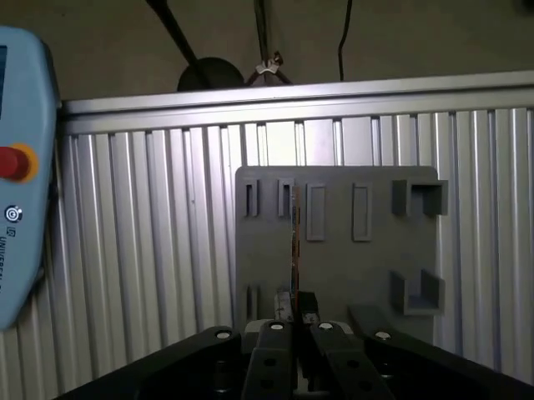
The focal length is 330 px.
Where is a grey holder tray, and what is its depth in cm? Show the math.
Pixel: (368, 217)
Edges: (236, 254), (435, 254)
Size in the image = 435 − 236 = 199 px
Actual size ≈ 20.5 cm
Depth = focal length × actual size / size in the image = 330 × 20.5 / 199 = 34.0 cm
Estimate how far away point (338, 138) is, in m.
0.343
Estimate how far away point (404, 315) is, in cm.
34.2
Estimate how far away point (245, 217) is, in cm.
34.0
